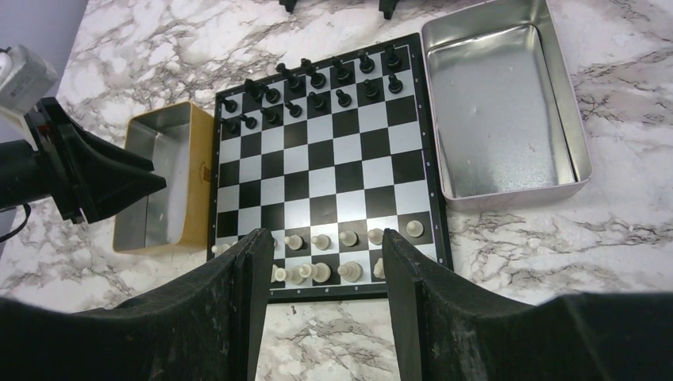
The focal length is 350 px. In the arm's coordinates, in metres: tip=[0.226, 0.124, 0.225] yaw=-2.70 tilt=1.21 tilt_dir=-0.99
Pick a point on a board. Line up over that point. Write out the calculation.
Board: pixel (328, 172)
Where the gripper would land: (413, 273)
Offset right in the image ≈ -0.082 m
Offset up in the image ≈ 0.110 m
Image right, in the arm's axes = (cos(yaw), sin(yaw)) = (cos(-2.70), sin(-2.70)) = (-0.904, -0.427)
Image up, in the arm's axes = (-sin(yaw), cos(yaw)) = (0.427, -0.904)
Move = offset right × image right + offset up × image up = -0.082 × (-0.904, -0.427) + 0.110 × (0.427, -0.904) = (0.121, -0.064) m
New position = tip + move = (0.226, 0.124) + (0.121, -0.064) = (0.347, 0.060) m
Distance to move = √(0.121² + (-0.064)²) = 0.137 m
Lined up already (within 0.02 m)? 0.137 ≥ 0.02, so no
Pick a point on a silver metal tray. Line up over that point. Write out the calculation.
Silver metal tray: pixel (515, 162)
Where the gripper would land: (413, 273)
Offset right in the image ≈ 0.105 m
Offset up in the image ≈ 0.098 m
Image right, in the arm's axes = (cos(yaw), sin(yaw)) = (cos(-2.70), sin(-2.70)) = (-0.904, -0.427)
Image up, in the arm's axes = (-sin(yaw), cos(yaw)) = (0.427, -0.904)
Move = offset right × image right + offset up × image up = 0.105 × (-0.904, -0.427) + 0.098 × (0.427, -0.904) = (-0.053, -0.133) m
New position = tip + move = (0.226, 0.124) + (-0.053, -0.133) = (0.173, -0.009) m
Distance to move = √((-0.053)² + (-0.133)²) = 0.143 m
Lined up already (within 0.02 m)? 0.143 ≥ 0.02, so no
